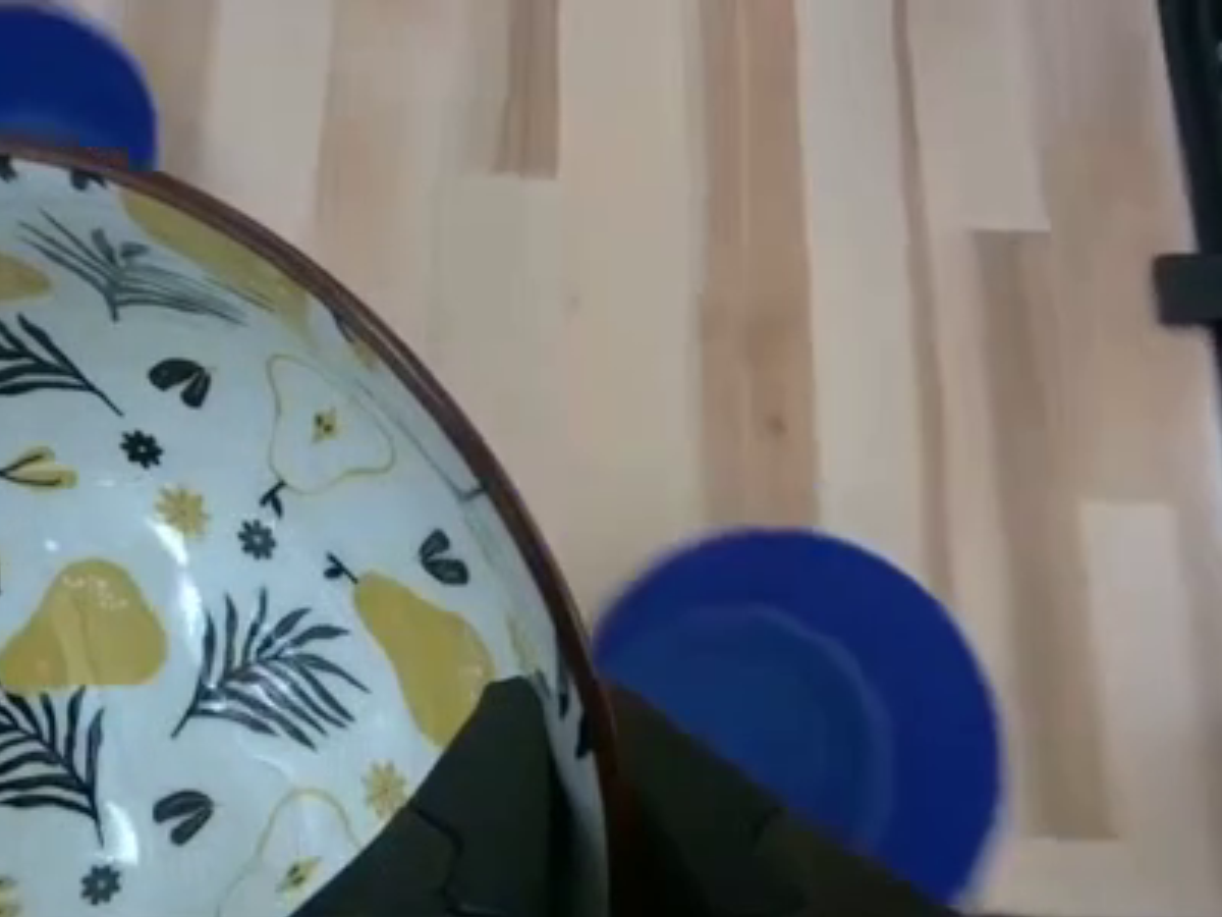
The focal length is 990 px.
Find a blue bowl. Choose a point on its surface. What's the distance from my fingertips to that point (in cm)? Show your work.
Where the fingertips would meet: at (569, 734), depth ≈ 11.0 cm
Blue bowl: at (771, 637), depth ≈ 32.2 cm
Forward = object depth - fingertip depth = 32.2 - 11.0 = 21.2 cm
Right of the fingertips ≈ 8.6 cm
Down from the fingertips ≈ 0.6 cm
Total distance = √(forward² + right² + down²) = √(21.2² + 8.6² + 0.6²) = 22.9 cm
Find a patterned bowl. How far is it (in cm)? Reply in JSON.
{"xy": [74, 600], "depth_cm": 14.8}
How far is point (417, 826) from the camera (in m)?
0.071
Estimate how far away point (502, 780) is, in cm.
7.9
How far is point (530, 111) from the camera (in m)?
0.377
